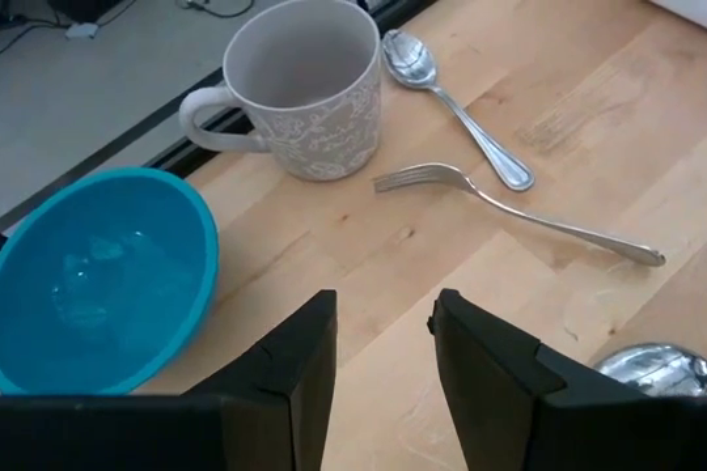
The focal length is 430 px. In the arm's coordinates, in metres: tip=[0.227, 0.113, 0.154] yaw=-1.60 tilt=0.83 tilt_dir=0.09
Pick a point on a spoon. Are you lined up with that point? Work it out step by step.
Spoon: pixel (411, 64)
Spot straight below the gripper: (401, 395)
Error right in the image ≈ 0.023 m
Error up in the image ≈ 0.259 m
Image right, in the arm's axes = (cos(yaw), sin(yaw)) = (cos(-1.60), sin(-1.60)) = (-0.029, -1.000)
Image up, in the arm's axes = (-sin(yaw), cos(yaw)) = (1.000, -0.029)
Move = error right · image right + error up · image up = 0.023 · (-0.029, -1.000) + 0.259 · (1.000, -0.029) = (0.258, -0.031) m
New position = tip + move = (0.227, 0.113) + (0.258, -0.031) = (0.485, 0.082) m
Length of the move = √(0.258² + (-0.031)²) = 0.260 m
Lined up (within 0.02 m)? 0.260 ≥ 0.02, so no
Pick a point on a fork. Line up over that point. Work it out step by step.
Fork: pixel (443, 174)
Spot straight below the gripper: (401, 395)
Error right in the image ≈ 0.040 m
Error up in the image ≈ 0.155 m
Image right, in the arm's axes = (cos(yaw), sin(yaw)) = (cos(-1.60), sin(-1.60)) = (-0.029, -1.000)
Image up, in the arm's axes = (-sin(yaw), cos(yaw)) = (1.000, -0.029)
Move = error right · image right + error up · image up = 0.040 · (-0.029, -1.000) + 0.155 · (1.000, -0.029) = (0.154, -0.044) m
New position = tip + move = (0.227, 0.113) + (0.154, -0.044) = (0.381, 0.069) m
Length of the move = √(0.154² + (-0.044)²) = 0.160 m
Already lined up (within 0.02 m)? 0.160 ≥ 0.02, so no
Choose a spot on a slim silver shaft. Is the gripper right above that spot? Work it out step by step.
Slim silver shaft: pixel (512, 170)
Spot straight below the gripper: (401, 395)
Error right in the image ≈ 0.091 m
Error up in the image ≈ 0.154 m
Image right, in the arm's axes = (cos(yaw), sin(yaw)) = (cos(-1.60), sin(-1.60)) = (-0.029, -1.000)
Image up, in the arm's axes = (-sin(yaw), cos(yaw)) = (1.000, -0.029)
Move = error right · image right + error up · image up = 0.091 · (-0.029, -1.000) + 0.154 · (1.000, -0.029) = (0.151, -0.095) m
New position = tip + move = (0.227, 0.113) + (0.151, -0.095) = (0.378, 0.018) m
Length of the move = √(0.151² + (-0.095)²) = 0.178 m
Lined up (within 0.02 m)? 0.178 ≥ 0.02, so no
